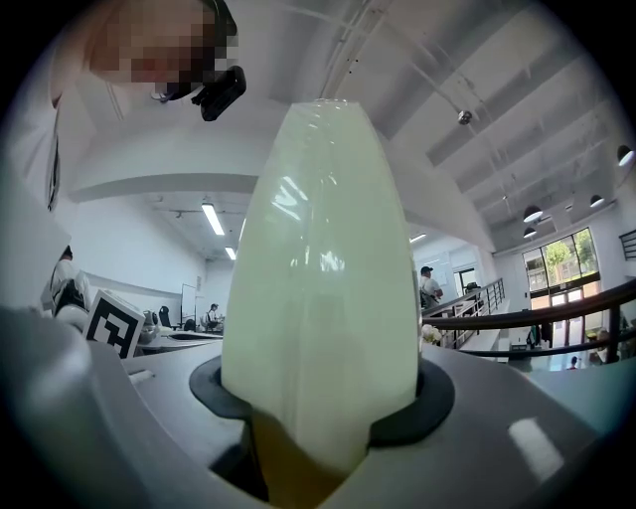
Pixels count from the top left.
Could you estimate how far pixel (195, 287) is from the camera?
14.7ft
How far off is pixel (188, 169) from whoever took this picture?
2.6ft
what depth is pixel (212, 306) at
13.5ft
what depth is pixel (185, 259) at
12.9ft
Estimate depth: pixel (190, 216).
9.9ft
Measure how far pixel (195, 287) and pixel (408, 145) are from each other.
23.7ft
